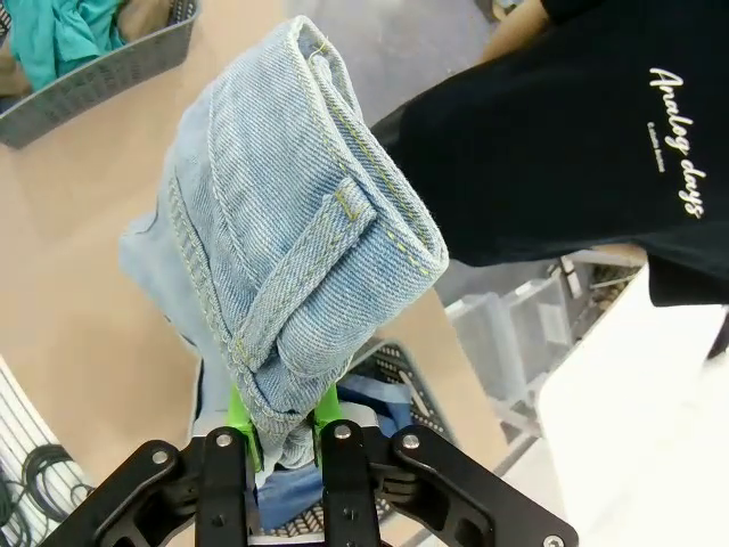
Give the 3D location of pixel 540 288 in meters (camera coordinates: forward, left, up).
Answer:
(1.730, -0.777, -0.027)

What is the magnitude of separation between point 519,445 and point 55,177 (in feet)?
7.018

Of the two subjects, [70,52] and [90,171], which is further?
[90,171]

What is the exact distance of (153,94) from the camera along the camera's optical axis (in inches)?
18.07

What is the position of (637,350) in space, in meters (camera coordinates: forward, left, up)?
(0.924, -0.722, -0.180)

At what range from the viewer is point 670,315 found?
1002mm

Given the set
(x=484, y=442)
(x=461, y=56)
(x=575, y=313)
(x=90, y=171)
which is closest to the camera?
(x=90, y=171)

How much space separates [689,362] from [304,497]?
1372mm

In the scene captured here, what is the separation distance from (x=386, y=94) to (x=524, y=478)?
184.3 centimetres

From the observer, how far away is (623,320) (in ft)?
2.891

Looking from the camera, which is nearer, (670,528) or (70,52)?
(70,52)

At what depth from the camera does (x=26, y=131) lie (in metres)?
0.359

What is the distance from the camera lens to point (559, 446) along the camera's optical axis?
0.810 m

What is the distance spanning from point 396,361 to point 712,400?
191.2cm

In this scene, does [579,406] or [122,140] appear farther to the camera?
[579,406]

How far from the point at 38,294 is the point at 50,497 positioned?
42.3 cm

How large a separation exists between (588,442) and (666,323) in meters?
0.463

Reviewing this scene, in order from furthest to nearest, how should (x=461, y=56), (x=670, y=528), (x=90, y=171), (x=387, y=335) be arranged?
(x=461, y=56), (x=670, y=528), (x=387, y=335), (x=90, y=171)

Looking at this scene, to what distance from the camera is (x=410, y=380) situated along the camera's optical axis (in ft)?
1.706

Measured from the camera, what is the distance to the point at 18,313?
1.320ft

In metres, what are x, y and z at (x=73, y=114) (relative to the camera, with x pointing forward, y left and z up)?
(0.408, 0.379, 0.218)

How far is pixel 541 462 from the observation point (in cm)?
177.8

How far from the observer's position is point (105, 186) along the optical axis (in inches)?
17.52
